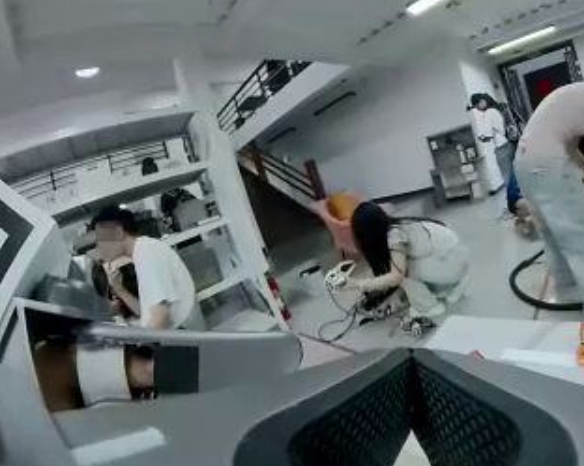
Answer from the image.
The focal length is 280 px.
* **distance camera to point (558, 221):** 0.815 m
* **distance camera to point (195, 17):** 2.384 m
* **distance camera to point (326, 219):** 2.965 m
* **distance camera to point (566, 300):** 1.005 m
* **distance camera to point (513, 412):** 0.055 m
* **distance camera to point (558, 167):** 0.750 m
